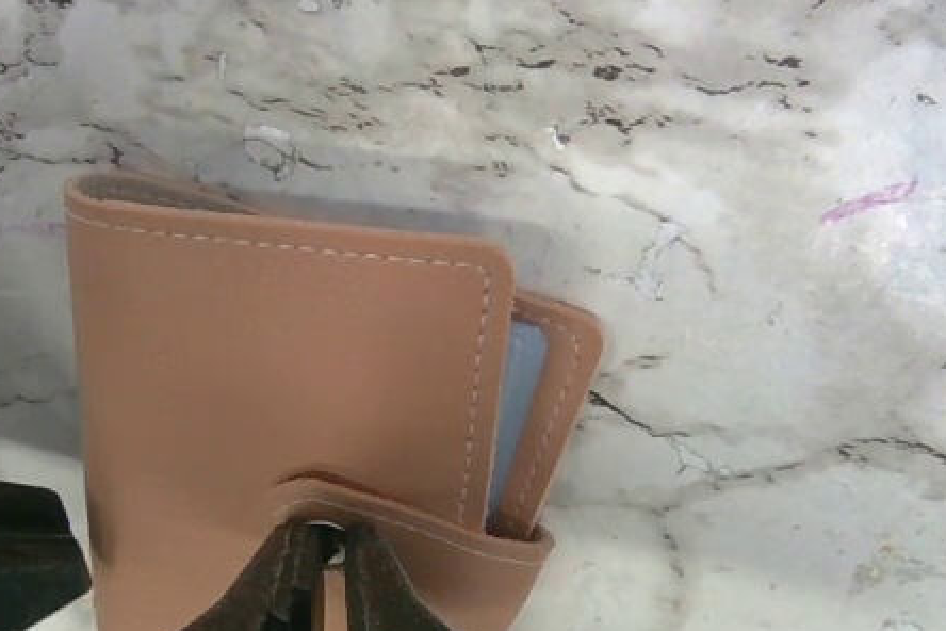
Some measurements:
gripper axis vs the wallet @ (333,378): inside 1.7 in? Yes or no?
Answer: Yes.
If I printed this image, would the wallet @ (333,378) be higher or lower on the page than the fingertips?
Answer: Higher.
